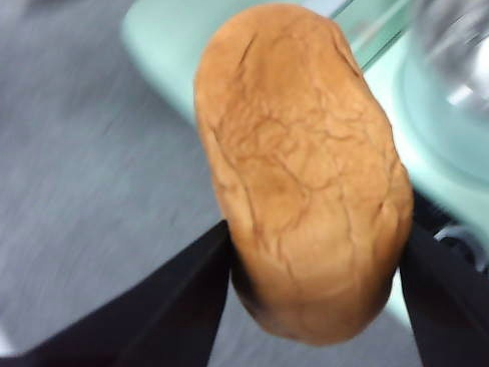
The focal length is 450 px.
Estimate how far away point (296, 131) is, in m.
0.108
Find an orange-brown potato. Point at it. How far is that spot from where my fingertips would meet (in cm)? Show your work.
Where the fingertips would meet: at (316, 234), depth: about 12.3 cm
Orange-brown potato: at (300, 167), depth: about 10.5 cm
Ahead = object depth - fingertip depth = 10.5 - 12.3 = -1.8 cm
Right of the fingertips: about -0.4 cm
Down from the fingertips: about -2.0 cm
Straight-line distance = sqrt(ahead^2 + right^2 + down^2) = sqrt((-1.8)^2 + (-0.4)^2 + (-2.0)^2) = 2.7 cm
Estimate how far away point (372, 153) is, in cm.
10.8
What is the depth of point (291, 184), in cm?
10.3
